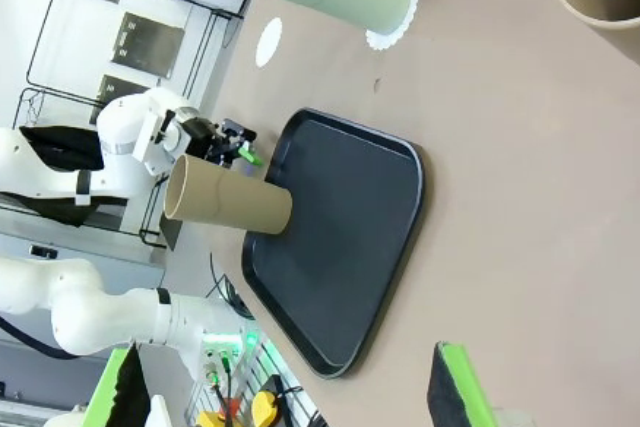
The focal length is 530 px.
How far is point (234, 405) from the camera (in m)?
1.010
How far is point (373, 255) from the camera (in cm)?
53.6
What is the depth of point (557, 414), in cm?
30.9
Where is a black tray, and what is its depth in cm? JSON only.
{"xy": [323, 277], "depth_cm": 61.2}
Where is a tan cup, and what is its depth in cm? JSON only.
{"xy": [209, 193], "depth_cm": 65.0}
